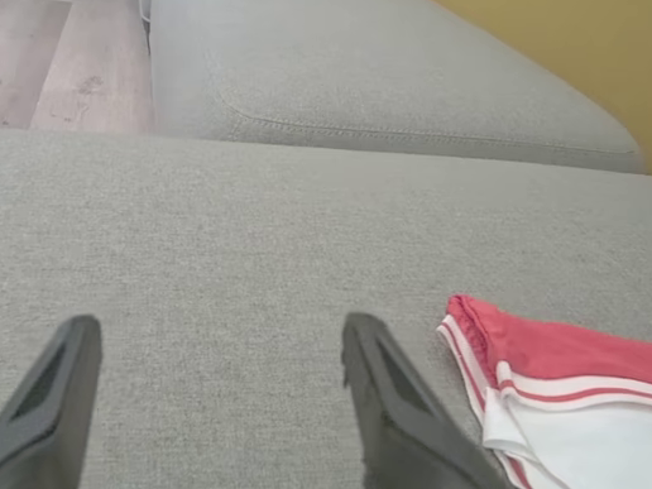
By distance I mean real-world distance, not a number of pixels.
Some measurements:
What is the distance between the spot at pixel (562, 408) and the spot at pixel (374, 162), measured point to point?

about 10.5 inches

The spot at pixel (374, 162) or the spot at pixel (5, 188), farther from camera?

the spot at pixel (374, 162)

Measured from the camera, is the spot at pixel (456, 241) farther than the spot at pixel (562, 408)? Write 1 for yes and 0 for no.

1

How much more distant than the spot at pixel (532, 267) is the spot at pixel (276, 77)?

about 12.7 inches

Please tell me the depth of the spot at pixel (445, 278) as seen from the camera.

about 13.9 inches

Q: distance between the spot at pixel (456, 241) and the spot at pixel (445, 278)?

about 1.8 inches

